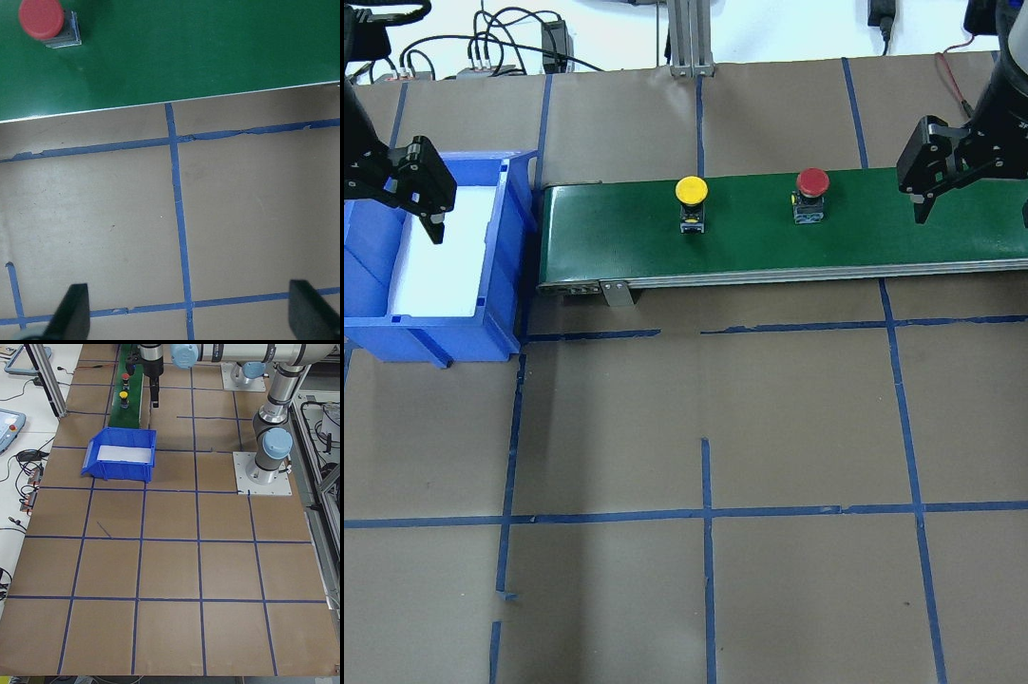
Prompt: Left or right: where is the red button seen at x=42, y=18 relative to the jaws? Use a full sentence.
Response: Horizontally, the red button seen at x=42, y=18 is offset from the gripper to the left.

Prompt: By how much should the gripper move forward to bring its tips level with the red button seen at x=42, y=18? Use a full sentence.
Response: The red button seen at x=42, y=18 lies ahead of the gripper tips, along the gripper axis, by 15.2 cm.

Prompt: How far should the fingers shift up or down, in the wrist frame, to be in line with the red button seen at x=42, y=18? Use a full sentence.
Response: According to the wrist camera, the red button seen at x=42, y=18 sits relative to the claw's center line at 18.0 cm up.

